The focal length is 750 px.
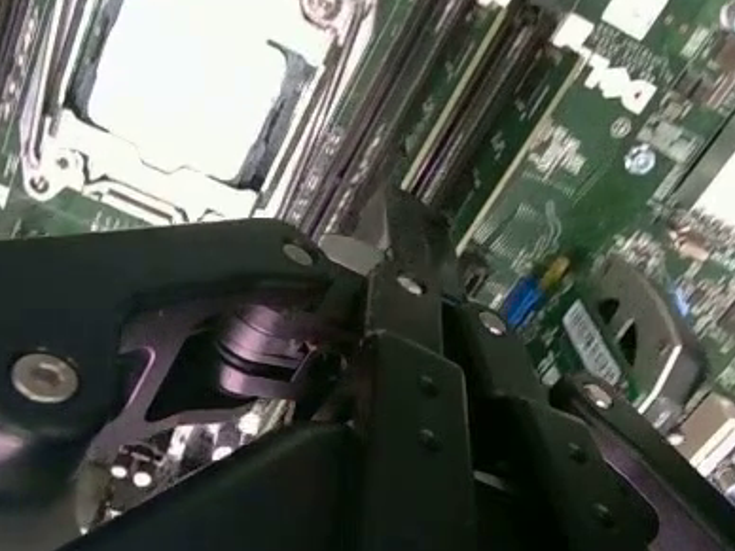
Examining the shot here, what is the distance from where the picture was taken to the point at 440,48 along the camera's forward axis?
0.634 feet

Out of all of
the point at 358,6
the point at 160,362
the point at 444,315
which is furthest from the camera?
the point at 358,6

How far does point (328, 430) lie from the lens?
3.48 inches

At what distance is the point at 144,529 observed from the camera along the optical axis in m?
0.07

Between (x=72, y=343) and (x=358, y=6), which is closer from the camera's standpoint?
(x=72, y=343)

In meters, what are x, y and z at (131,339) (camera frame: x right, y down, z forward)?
(-0.028, 0.008, 0.090)

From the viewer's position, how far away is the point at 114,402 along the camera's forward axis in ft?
0.24

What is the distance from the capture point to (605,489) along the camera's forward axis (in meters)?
0.09

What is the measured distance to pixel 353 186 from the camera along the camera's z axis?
21.3 centimetres

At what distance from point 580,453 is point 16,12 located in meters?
0.17

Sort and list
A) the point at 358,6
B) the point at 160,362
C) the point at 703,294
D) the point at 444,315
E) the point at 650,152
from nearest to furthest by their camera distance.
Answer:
the point at 160,362, the point at 444,315, the point at 358,6, the point at 650,152, the point at 703,294

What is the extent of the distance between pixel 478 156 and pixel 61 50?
11.2cm

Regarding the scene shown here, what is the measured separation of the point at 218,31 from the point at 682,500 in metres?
0.15

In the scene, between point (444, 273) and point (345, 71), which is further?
point (345, 71)

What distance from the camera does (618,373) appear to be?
0.17 m

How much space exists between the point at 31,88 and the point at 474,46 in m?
0.12

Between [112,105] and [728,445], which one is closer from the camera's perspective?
[112,105]

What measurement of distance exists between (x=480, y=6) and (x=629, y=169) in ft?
0.21

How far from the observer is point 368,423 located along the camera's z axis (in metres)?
0.09

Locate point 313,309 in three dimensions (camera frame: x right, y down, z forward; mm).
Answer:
(-8, 5, 116)

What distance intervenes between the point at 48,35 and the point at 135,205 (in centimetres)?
5.0

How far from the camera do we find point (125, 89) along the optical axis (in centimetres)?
19.2

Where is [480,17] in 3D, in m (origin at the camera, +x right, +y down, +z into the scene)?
(0.028, -0.064, 0.187)
